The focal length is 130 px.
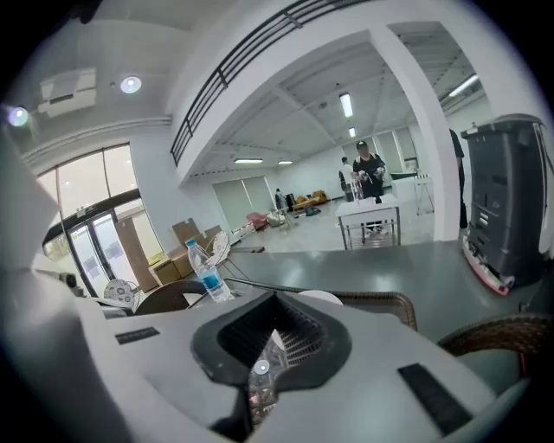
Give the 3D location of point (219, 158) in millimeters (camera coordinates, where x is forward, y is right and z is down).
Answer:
(3238, -1607, -1821)

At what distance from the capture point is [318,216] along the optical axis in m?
4.119

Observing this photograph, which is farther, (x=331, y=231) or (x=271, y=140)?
(x=271, y=140)

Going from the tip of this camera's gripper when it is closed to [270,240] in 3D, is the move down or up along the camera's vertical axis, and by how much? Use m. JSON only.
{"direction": "down", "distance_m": 0.422}

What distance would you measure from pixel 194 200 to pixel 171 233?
1219mm

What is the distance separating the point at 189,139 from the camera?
241.1 cm

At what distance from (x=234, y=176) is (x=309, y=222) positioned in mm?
3403

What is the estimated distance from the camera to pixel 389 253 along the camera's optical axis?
104.1 cm

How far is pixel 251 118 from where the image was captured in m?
2.084

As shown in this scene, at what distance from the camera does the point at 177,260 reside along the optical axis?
234.2 centimetres

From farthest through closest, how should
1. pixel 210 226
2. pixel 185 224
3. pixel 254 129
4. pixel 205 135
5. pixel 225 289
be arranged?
1. pixel 210 226
2. pixel 185 224
3. pixel 254 129
4. pixel 205 135
5. pixel 225 289

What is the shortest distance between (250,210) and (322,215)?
9.445 feet

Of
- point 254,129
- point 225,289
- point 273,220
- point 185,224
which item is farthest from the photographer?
point 273,220

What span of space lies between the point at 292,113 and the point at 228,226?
3870 millimetres

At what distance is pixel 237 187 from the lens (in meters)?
4.996

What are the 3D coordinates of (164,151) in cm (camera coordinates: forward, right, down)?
(290.2, -337.4, -217.7)

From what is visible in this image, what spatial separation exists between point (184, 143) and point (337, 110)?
3.894 m

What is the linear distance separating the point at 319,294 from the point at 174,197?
4.345m

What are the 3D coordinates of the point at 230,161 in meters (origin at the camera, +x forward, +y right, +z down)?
(3.778, -1.476, -1.994)

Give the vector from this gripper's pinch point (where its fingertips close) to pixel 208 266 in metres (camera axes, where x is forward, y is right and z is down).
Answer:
(0.237, -0.193, 0.071)

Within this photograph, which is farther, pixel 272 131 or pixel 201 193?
pixel 201 193

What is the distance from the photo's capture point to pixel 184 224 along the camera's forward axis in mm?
3133

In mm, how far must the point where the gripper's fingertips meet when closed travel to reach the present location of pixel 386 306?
250

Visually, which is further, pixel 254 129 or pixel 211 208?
pixel 211 208

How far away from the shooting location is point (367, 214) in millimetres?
1183

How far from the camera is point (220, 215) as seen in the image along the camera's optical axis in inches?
169.79

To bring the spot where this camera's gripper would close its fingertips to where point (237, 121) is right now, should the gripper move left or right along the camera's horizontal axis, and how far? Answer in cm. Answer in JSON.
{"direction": "left", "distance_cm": 72.9}
